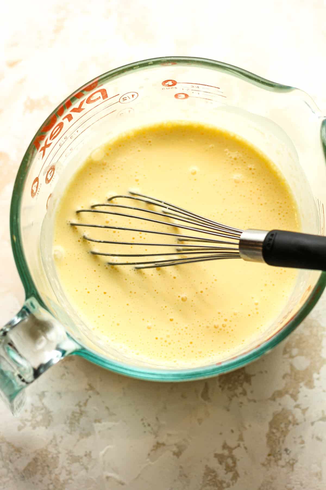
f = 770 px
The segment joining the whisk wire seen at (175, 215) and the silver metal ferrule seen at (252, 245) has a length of three inches.
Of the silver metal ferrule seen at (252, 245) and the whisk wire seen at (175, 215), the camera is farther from the whisk wire.
